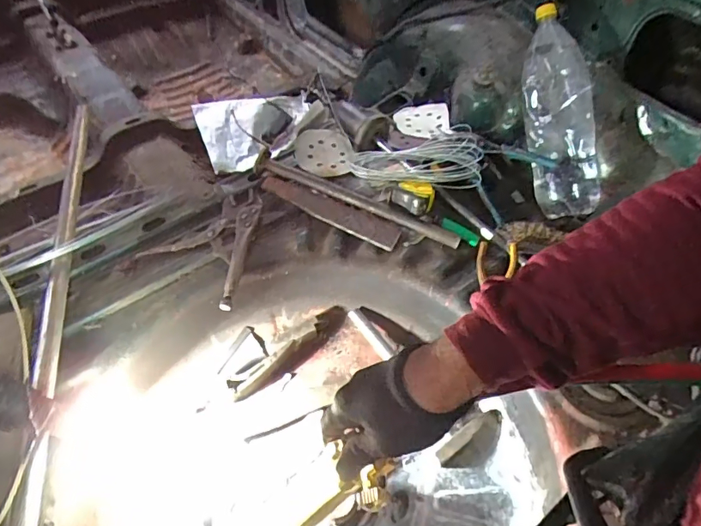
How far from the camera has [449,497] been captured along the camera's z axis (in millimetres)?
694

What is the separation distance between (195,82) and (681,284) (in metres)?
1.97

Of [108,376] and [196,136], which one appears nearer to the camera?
[108,376]

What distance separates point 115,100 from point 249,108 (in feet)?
1.22

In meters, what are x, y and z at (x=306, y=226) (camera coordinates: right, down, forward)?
(-0.074, -0.061, 0.810)

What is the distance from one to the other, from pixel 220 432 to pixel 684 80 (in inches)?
37.07

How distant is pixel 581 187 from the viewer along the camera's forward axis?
2.533 feet

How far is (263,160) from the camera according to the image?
85.3 centimetres

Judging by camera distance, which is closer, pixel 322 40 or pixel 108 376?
pixel 108 376

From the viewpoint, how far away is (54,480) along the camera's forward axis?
554mm

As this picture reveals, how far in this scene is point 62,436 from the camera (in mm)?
562

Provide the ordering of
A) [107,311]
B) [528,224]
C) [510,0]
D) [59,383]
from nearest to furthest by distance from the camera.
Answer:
[59,383] → [107,311] → [528,224] → [510,0]

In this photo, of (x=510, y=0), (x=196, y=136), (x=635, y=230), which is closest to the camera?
(x=635, y=230)

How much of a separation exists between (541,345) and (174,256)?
0.60 meters

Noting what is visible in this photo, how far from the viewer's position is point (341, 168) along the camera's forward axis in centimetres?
86.1

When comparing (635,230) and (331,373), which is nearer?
(635,230)

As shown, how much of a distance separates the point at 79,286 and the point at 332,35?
3.985ft

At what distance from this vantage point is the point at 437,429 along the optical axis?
391 millimetres

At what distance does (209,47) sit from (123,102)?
78.7cm

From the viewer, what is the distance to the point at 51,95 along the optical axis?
1.60m

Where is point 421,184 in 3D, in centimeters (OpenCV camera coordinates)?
(12.1, -13.4, 81.2)

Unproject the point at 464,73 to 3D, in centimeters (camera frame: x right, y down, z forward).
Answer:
(20.6, -34.2, 86.7)

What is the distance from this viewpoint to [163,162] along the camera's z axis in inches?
49.34
